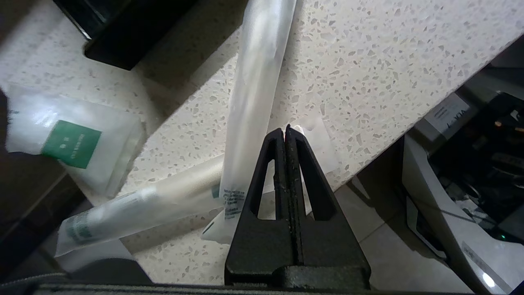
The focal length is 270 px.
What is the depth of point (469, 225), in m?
0.70
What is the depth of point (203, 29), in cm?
19.8
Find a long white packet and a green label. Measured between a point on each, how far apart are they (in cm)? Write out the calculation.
Long white packet: at (179, 197), depth ~ 18.8 cm
Green label: at (71, 141), depth ~ 18.2 cm
Gap in the image plane ~ 8.2 cm
Depth gap = 18.8 - 18.2 = 0.6 cm
Total distance = sqrt(gap in the image plane**2 + depth gap**2) = sqrt(8.2**2 + 0.6**2) = 8.2 cm
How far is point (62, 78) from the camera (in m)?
0.22
